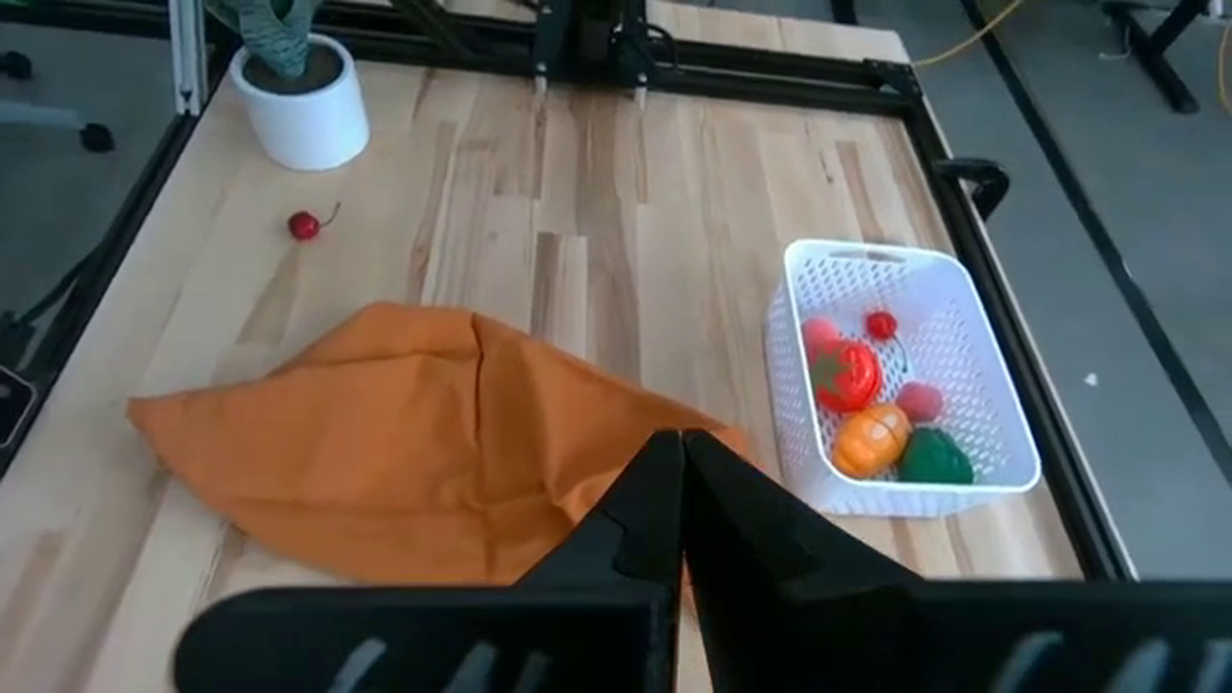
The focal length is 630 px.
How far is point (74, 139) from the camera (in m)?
1.54
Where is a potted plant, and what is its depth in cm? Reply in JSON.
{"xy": [293, 74], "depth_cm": 50.6}
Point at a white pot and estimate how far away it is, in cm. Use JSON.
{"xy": [310, 126], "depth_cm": 51.5}
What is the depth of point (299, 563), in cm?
37.8
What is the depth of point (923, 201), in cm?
64.6
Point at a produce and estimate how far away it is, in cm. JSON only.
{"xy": [871, 439], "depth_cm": 44.2}
